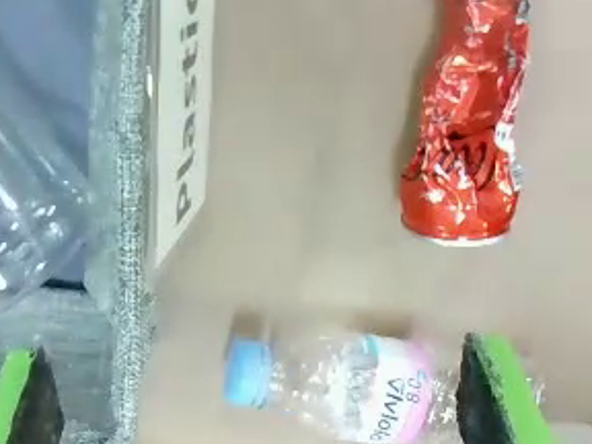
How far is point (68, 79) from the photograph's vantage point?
28.5 centimetres

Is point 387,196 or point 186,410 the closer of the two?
point 387,196

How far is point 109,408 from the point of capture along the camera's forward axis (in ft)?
0.903

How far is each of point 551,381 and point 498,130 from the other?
201 millimetres

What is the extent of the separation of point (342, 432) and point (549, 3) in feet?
0.752

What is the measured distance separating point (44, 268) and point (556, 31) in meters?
0.256

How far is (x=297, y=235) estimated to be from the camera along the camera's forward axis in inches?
13.71

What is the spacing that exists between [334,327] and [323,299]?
0.77 inches

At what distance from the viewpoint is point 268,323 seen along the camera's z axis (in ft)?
1.209

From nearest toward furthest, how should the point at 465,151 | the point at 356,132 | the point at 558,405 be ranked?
the point at 465,151, the point at 356,132, the point at 558,405

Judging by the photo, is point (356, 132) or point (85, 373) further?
point (356, 132)

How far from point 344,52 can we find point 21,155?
143mm

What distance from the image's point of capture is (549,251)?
380 millimetres

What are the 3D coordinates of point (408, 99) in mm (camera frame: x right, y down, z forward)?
(50, -54, 325)

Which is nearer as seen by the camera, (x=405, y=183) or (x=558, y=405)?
(x=405, y=183)

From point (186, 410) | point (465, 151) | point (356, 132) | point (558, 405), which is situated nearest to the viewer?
point (465, 151)

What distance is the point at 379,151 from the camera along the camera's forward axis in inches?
13.19

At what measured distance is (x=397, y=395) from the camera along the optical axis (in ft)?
1.132

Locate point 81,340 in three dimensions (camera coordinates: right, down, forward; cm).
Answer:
(-9.2, 5.2, 31.2)

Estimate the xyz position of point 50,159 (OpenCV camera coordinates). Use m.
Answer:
(-0.102, -0.025, 0.299)

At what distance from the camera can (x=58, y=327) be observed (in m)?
0.316

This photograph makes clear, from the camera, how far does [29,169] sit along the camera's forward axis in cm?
29.9

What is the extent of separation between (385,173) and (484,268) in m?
0.080
